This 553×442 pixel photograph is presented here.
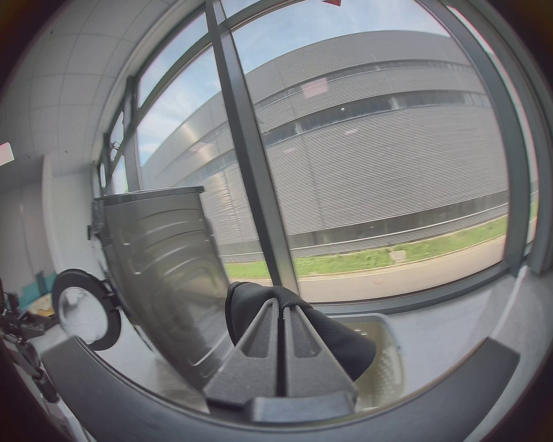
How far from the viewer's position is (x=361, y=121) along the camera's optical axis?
0.512 meters

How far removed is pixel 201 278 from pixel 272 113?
81.3cm

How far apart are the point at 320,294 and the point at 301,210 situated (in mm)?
498

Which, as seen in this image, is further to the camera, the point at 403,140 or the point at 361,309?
the point at 361,309

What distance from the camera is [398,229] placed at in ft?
1.856

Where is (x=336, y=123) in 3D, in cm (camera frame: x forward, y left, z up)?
(55.1, -26.0, 42.2)

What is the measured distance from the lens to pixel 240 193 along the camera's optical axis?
2.670 feet

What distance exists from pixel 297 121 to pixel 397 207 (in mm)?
606

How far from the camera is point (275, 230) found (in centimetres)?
68.6

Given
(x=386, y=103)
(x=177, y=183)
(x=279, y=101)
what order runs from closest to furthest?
(x=386, y=103)
(x=279, y=101)
(x=177, y=183)

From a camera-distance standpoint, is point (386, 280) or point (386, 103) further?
point (386, 280)

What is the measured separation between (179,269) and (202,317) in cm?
19.6

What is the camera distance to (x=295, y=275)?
800 mm

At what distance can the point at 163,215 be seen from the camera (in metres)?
0.407

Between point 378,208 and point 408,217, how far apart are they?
15.3 centimetres

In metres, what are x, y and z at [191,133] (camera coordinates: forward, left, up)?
(0.892, 0.610, 0.623)

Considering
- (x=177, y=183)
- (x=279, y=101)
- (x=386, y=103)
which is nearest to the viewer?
(x=386, y=103)

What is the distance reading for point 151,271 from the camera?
336 millimetres

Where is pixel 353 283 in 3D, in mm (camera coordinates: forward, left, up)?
(705, -408, -334)

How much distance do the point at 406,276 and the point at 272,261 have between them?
69.3cm

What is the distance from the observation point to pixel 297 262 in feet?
2.627

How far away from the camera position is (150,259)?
1.120ft

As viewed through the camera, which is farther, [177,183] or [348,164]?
[177,183]
